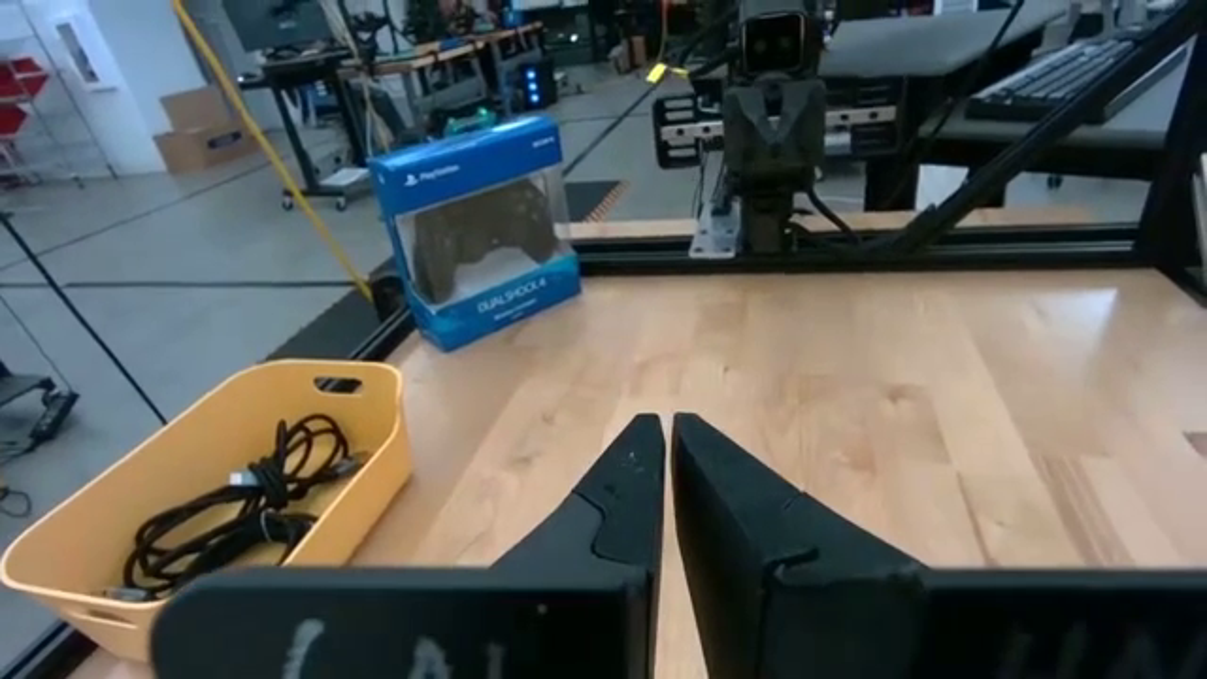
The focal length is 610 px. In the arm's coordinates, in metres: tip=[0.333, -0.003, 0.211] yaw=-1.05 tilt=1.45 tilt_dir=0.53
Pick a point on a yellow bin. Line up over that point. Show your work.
Yellow bin: pixel (65, 557)
Going straight down, the gripper lands: below the picture
Offset right in the picture ≈ -0.329 m
Offset up in the picture ≈ 0.156 m
Picture right, in the arm's axes = (cos(yaw), sin(yaw)) = (cos(-1.05), sin(-1.05)) = (0.498, -0.867)
Picture up, in the arm's axes = (-sin(yaw), cos(yaw)) = (0.867, 0.498)
Move = offset right × picture right + offset up × picture up = -0.329 × (0.498, -0.867) + 0.156 × (0.867, 0.498) = (-0.029, 0.363) m
Target = tip + move = (0.333, -0.003) + (-0.029, 0.363) = (0.304, 0.360) m
Distance to move = √((-0.029)² + 0.363²) = 0.364 m
Lined up to begin with (within 0.02 m)? 0.364 ≥ 0.02, so no
